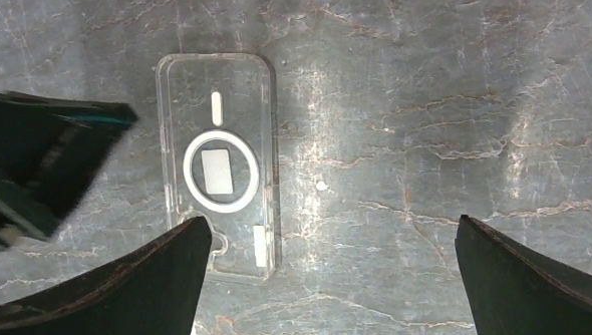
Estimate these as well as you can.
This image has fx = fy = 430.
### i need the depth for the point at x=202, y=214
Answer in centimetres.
31

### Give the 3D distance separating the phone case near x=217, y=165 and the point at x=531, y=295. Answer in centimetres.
23

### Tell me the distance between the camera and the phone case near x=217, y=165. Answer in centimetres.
30

